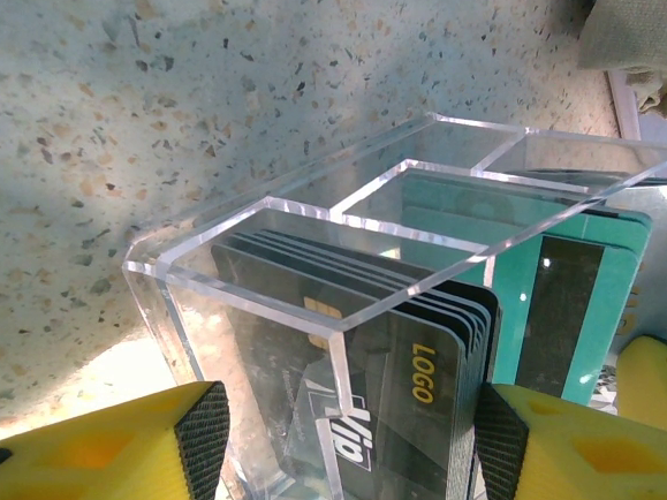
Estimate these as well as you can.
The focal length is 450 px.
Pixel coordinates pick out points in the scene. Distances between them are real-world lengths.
the spot at pixel (104, 395) distance from the spot at pixel (441, 66) = 4.9 inches
viewer distance to the spot at pixel (395, 142) = 4.9 inches
the spot at pixel (308, 138) depth value = 4.3 inches
the spot at pixel (104, 395)/the spot at pixel (441, 66) farther from lens = the spot at pixel (441, 66)
depth to the spot at pixel (187, 401) = 3.1 inches
the spot at pixel (308, 138) / the spot at pixel (395, 142) distance = 1.1 inches
camera depth of the spot at pixel (35, 144) = 2.9 inches
